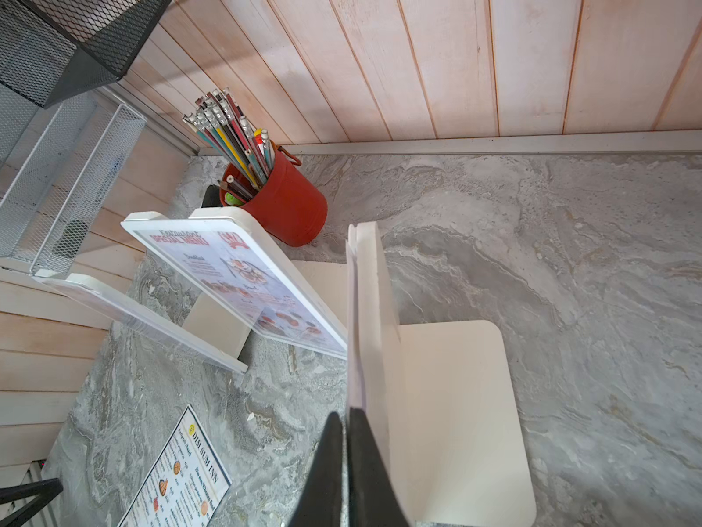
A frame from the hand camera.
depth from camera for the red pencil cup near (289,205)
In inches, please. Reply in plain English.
Maybe 14.7 inches.
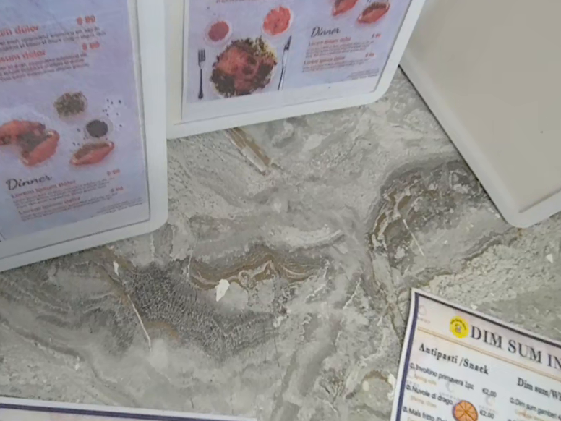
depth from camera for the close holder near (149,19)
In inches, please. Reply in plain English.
Maybe 7.1 inches.
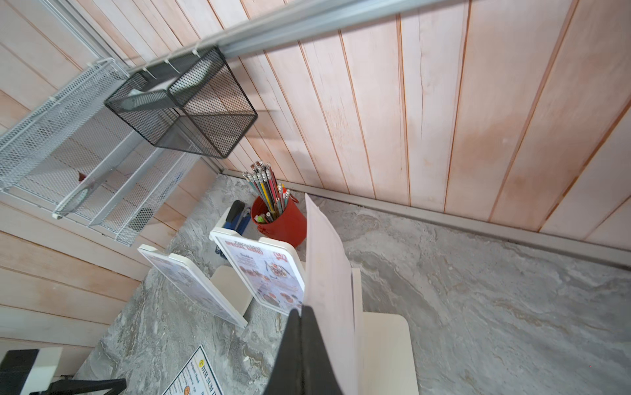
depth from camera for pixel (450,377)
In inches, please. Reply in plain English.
Maybe 12.3 inches.
